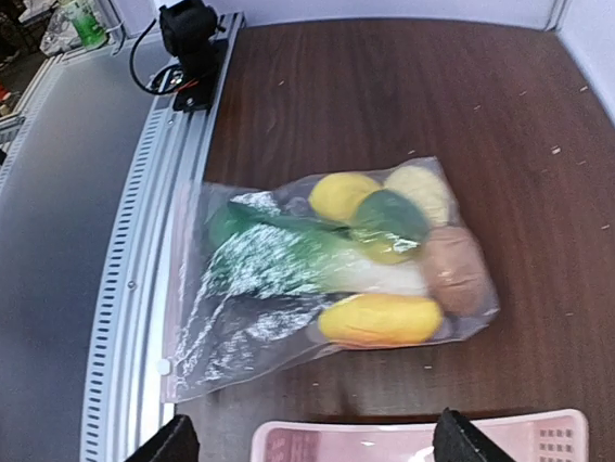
**The point at column 379, row 362 and the point at column 11, row 92: how much farther off is the second one?
(1) 69.7 inches
(2) 32.6 inches
(3) 15.2 inches
(4) 7.1 inches**
1

**The point at column 332, row 276 and the point at column 97, row 180: how much farther off is the second one?
(1) 3.4 inches
(2) 14.1 inches
(3) 7.0 inches
(4) 28.6 inches**
3

**The point at column 51, row 341 and the point at column 587, row 91: how much farther off is the second one?
(1) 4.6 inches
(2) 7.5 inches**
1

**Tell me the distance between the point at column 379, row 362 and the point at column 51, row 341.
(1) 28.0 inches
(2) 16.7 inches**
2

